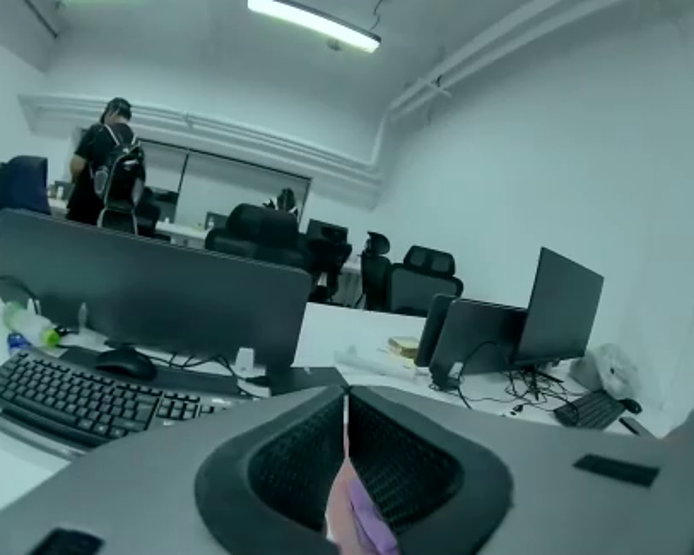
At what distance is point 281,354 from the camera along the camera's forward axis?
589 mm

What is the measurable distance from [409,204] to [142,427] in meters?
3.032

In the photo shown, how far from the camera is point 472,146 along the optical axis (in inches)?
80.81

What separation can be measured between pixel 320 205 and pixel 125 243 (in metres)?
3.293

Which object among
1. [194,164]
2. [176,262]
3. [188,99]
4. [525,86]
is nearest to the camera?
[176,262]

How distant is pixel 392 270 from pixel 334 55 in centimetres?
282.2

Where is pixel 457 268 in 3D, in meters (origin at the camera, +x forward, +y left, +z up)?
(2.081, -0.930, 0.065)

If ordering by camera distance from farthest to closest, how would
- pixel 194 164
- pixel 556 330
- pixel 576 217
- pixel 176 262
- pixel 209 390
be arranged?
1. pixel 194 164
2. pixel 576 217
3. pixel 556 330
4. pixel 176 262
5. pixel 209 390

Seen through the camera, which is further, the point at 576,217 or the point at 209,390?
the point at 576,217

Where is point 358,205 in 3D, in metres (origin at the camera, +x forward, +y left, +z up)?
(3.705, -0.166, 1.061)

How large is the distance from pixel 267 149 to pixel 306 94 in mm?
916

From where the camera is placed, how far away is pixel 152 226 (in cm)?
208.3

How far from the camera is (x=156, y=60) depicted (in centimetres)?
221.6

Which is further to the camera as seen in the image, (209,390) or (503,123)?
(503,123)

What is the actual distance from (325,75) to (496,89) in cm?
229.1

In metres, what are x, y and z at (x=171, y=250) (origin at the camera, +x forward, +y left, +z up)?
(0.463, 0.357, 0.052)

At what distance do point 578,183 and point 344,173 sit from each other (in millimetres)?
2885

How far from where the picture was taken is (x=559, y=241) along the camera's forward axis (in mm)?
1284

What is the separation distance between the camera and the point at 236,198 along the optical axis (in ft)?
10.950

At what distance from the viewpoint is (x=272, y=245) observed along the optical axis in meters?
1.247

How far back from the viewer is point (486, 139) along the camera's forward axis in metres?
1.902

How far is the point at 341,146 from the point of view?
325.9 cm

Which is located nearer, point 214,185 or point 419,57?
point 419,57
